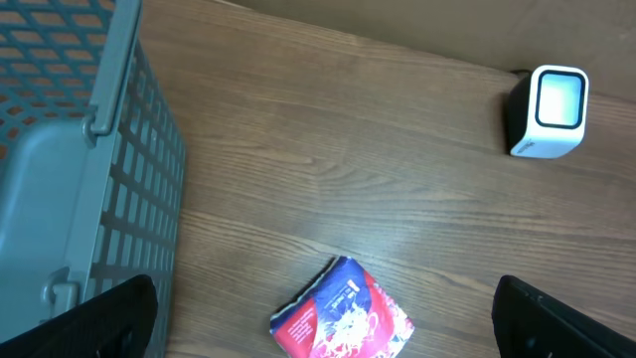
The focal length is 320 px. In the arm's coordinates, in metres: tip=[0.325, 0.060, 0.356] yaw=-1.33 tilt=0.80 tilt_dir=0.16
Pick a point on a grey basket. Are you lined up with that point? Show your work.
Grey basket: at (93, 149)
Where the gripper would land, going straight down: (294, 293)
Error right in the picture ~ -0.138 m
Error up in the picture ~ 0.086 m
Picture right, in the arm's axes = (cos(yaw), sin(yaw)) = (cos(-1.33), sin(-1.33)) = (0.238, -0.971)
Picture up, in the arm's axes = (-sin(yaw), cos(yaw)) = (0.971, 0.238)
Move = error right * picture right + error up * picture up = -0.138 * (0.238, -0.971) + 0.086 * (0.971, 0.238) = (0.051, 0.154) m
Target = tip + move = (0.325, 0.060) + (0.051, 0.154) = (0.376, 0.214) m
Distance to move = sqrt(0.051**2 + 0.154**2) = 0.162 m
Lined up (within 0.02 m)? 0.162 >= 0.02, so no
